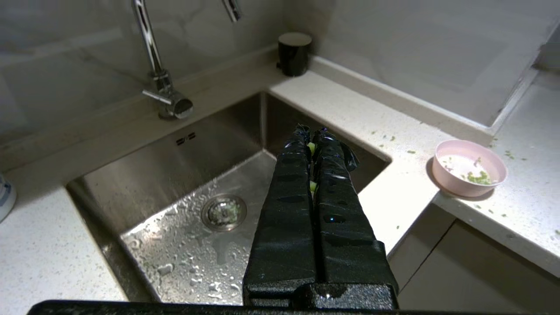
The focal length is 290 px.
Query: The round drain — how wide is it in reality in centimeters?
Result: 11.4cm, roughly.
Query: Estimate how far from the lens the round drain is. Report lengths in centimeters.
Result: 73.5cm from the camera.
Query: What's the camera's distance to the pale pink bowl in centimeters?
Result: 55.5cm, roughly.
